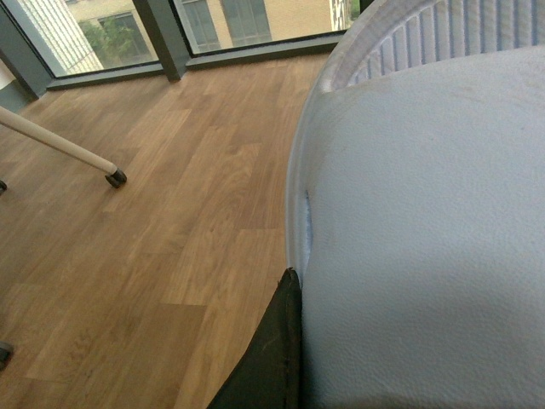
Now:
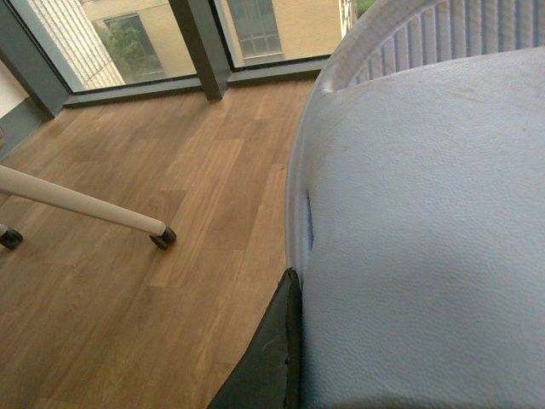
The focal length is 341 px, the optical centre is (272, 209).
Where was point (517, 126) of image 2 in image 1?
moved
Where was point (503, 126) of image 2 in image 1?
moved
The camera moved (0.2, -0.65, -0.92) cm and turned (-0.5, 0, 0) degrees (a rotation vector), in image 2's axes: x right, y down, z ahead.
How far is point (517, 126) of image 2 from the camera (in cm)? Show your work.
Same point in image 1: it moved, so can't triangulate
Depth: about 6.9 cm
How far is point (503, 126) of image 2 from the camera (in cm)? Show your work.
Same point in image 1: it moved, so can't triangulate
Depth: about 7.0 cm
